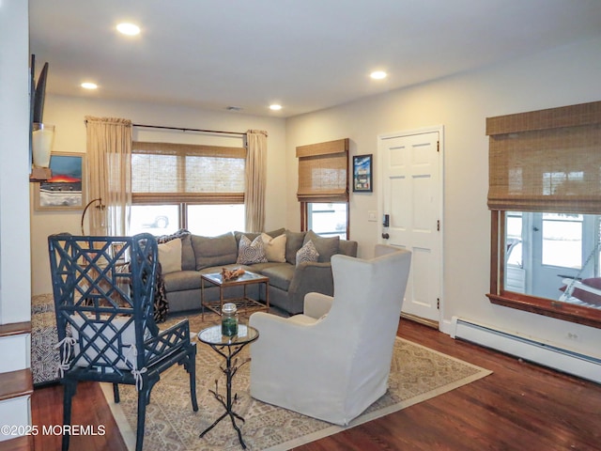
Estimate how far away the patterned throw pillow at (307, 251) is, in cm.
525.8
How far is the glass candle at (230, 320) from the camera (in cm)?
242.4
